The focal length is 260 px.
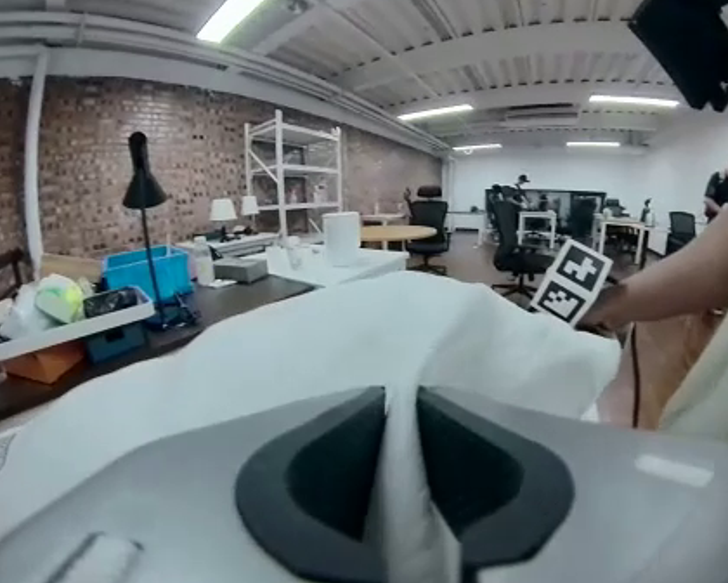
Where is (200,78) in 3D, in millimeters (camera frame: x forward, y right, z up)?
(2000, -1781, 2140)

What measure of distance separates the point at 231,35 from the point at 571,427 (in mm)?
3527

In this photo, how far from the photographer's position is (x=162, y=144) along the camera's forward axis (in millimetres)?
1978

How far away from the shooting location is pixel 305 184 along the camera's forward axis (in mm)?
3463

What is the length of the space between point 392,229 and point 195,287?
173.6 cm

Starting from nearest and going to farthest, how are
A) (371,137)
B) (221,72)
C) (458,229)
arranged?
(221,72) < (371,137) < (458,229)

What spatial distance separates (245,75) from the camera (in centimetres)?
234.6

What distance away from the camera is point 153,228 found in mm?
2114

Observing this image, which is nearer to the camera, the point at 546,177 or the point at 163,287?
the point at 163,287

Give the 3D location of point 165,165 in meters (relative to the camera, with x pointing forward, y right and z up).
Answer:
(2.061, -1.953, 1.150)

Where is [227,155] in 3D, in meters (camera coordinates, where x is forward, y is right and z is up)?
(2.533, -1.547, 1.468)

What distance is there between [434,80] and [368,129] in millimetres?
1446

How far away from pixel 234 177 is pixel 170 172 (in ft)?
2.336

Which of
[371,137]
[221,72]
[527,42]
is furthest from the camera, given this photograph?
[371,137]

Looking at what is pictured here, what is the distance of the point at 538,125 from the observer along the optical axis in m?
3.833

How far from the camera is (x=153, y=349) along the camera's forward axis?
0.535m

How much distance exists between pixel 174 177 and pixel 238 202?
2.470ft

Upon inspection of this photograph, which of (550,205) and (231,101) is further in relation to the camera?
(550,205)

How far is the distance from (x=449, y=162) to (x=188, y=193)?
5.680 m

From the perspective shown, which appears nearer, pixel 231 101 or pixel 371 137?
pixel 231 101

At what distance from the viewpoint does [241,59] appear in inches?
75.97

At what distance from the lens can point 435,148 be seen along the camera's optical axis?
561.6cm

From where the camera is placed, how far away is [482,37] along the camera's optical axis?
1.903 metres
